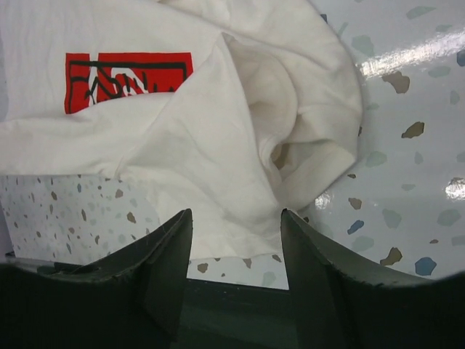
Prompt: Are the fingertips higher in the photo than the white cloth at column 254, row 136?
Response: nope

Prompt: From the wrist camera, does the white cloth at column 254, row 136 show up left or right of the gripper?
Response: right

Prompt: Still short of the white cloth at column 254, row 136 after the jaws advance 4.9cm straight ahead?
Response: yep

